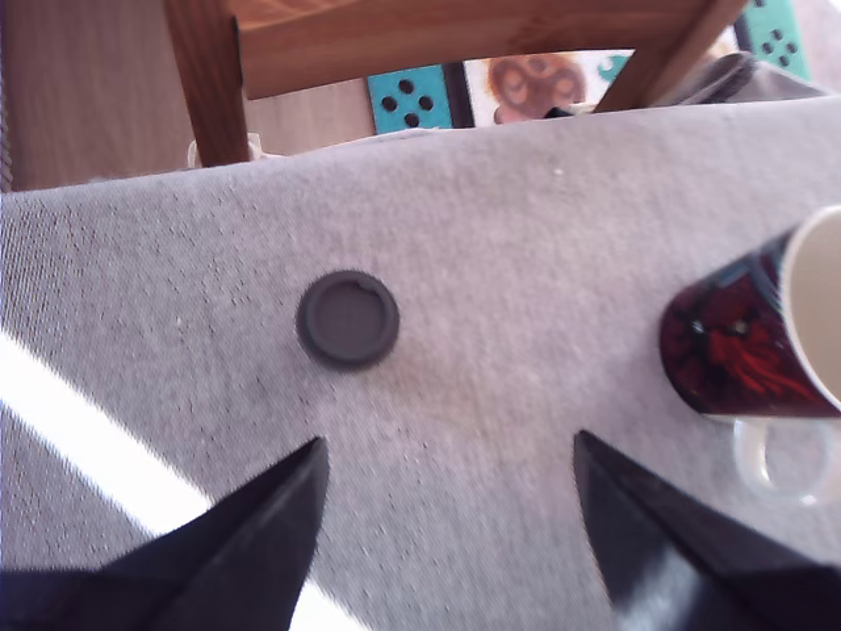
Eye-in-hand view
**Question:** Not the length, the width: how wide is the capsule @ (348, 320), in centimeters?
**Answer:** 3.4

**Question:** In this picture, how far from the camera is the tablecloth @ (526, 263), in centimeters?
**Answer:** 26.4

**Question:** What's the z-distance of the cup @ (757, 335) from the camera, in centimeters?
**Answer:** 21.2

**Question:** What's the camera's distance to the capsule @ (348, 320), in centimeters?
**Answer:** 19.8

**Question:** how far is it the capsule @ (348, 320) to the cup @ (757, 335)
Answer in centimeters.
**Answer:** 14.4

